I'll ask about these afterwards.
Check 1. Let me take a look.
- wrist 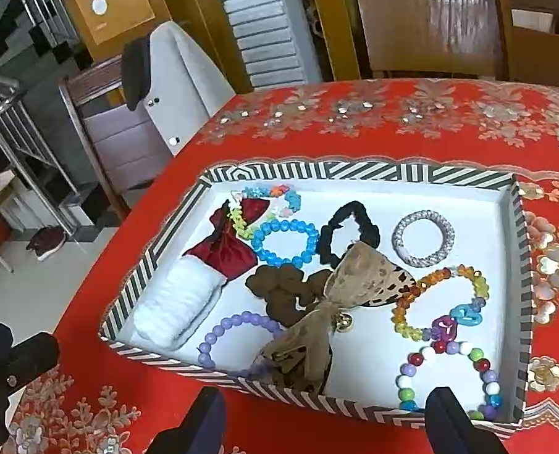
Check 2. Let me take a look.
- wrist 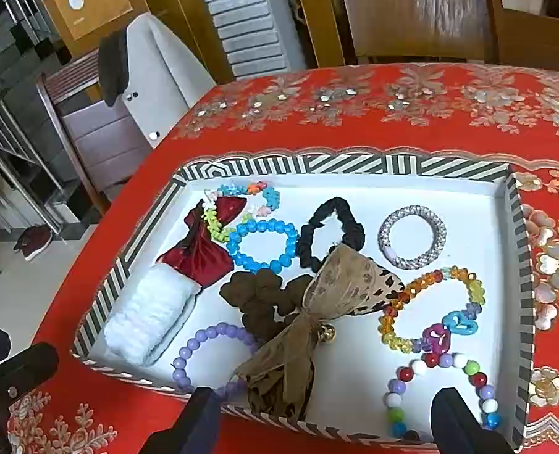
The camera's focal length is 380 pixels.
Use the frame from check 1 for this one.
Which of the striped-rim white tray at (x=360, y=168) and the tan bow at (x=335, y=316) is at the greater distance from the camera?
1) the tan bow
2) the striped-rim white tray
2

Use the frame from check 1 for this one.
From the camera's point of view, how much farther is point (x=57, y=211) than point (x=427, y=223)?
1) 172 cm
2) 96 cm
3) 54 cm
1

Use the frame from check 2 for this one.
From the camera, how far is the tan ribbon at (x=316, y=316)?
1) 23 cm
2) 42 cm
1

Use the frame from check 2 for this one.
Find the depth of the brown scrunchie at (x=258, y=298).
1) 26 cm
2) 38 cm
1

